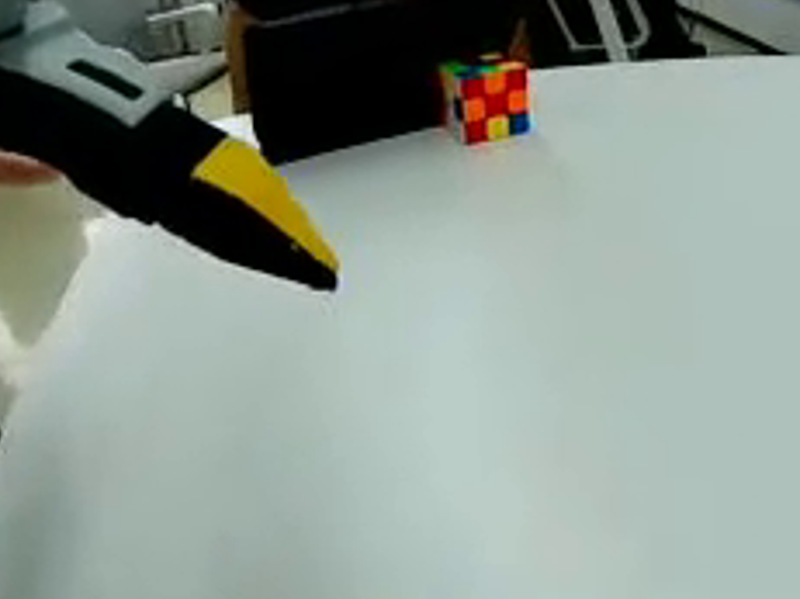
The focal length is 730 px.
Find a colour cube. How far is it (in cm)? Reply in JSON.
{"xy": [486, 91], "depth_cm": 53.4}
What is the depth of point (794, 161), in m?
0.502
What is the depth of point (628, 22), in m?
2.204
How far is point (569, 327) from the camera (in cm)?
35.1
